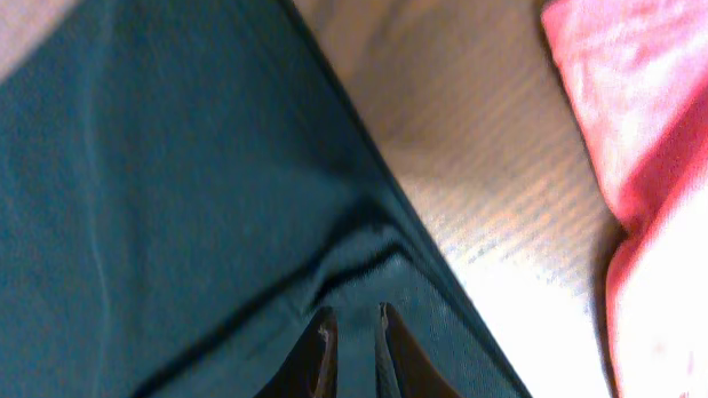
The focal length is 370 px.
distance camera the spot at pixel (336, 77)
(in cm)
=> It's about 14.6 cm away.
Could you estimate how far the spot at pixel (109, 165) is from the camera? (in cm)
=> Roughly 17.2 cm.
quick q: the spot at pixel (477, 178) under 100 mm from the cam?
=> Nope.
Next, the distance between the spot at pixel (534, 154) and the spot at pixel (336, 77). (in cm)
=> About 8.1 cm, straight-line.
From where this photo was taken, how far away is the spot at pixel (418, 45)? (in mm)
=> About 139 mm from the camera.
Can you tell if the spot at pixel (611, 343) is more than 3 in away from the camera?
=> Yep.
